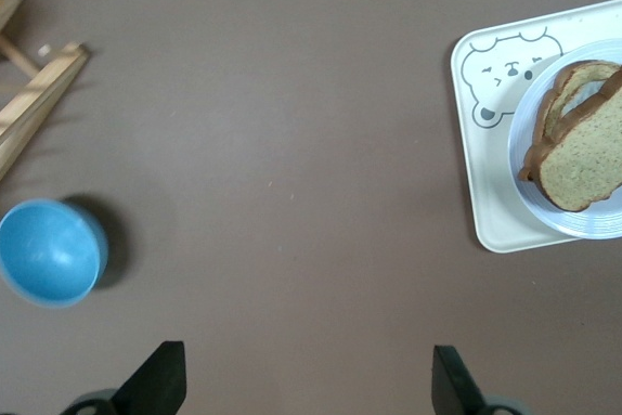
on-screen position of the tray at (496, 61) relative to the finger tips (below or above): Above
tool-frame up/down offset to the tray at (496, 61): Up 206 millimeters
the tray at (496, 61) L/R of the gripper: Right
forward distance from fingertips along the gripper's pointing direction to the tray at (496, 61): 341 millimeters
